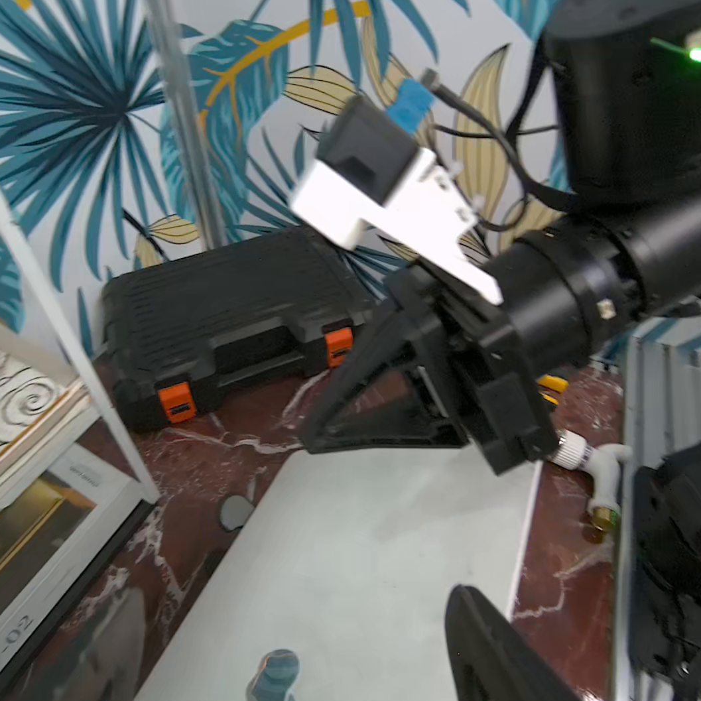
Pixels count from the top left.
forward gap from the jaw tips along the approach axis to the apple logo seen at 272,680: 8 cm
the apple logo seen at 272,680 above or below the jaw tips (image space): below
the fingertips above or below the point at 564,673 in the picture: above
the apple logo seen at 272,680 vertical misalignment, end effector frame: 16 cm down
